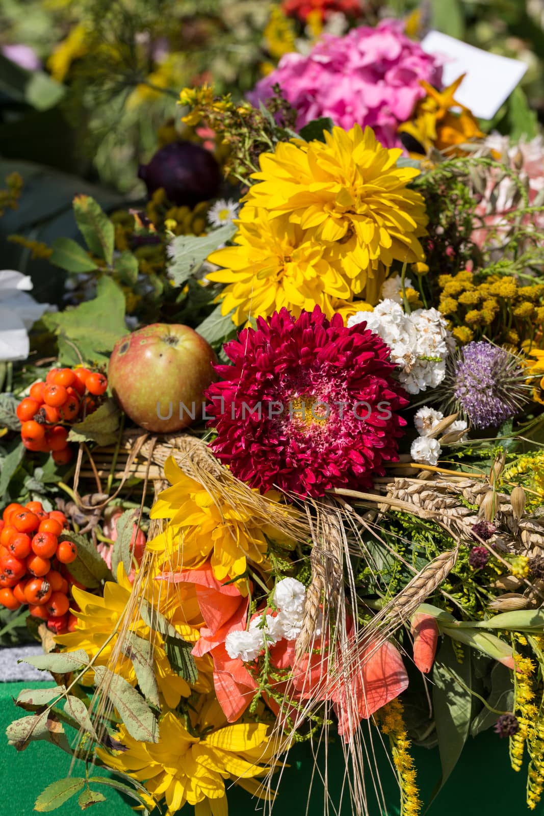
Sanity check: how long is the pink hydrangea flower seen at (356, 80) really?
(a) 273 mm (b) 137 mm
(b)
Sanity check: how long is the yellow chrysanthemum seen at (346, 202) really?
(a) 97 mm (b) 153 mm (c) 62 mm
(a)
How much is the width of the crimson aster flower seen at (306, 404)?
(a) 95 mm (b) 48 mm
(a)
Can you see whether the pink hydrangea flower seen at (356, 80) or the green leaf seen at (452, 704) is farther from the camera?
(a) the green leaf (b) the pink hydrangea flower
(b)
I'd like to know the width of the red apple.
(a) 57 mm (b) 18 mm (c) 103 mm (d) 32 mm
(a)
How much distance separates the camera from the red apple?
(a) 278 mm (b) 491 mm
(b)
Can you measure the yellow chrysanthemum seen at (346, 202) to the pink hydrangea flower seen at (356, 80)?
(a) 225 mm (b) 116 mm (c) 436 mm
(a)
